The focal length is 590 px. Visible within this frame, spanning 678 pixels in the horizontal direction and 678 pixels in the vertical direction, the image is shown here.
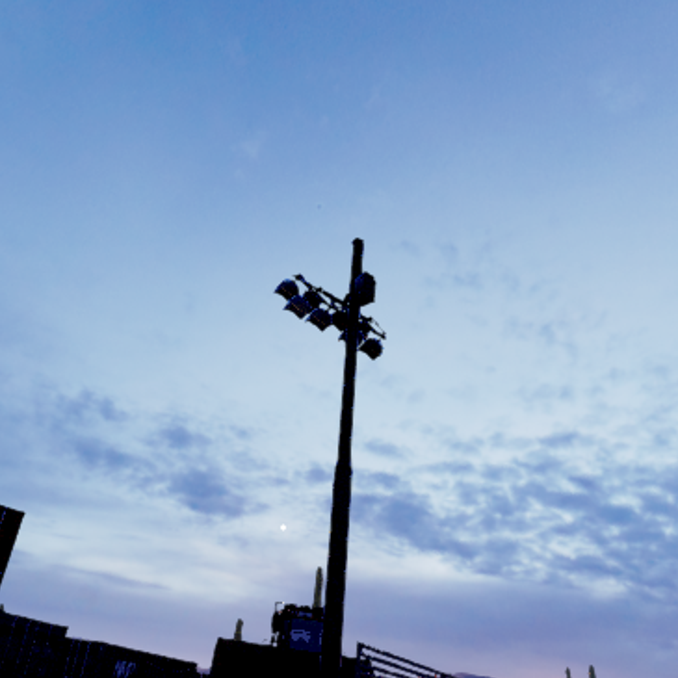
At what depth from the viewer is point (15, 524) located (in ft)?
48.9

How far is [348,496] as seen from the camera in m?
11.2

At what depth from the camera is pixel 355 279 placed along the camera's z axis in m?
13.8

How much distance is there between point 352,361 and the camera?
12.8 meters

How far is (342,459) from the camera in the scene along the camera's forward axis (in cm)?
1159

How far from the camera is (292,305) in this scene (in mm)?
13345

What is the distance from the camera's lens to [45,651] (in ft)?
45.8
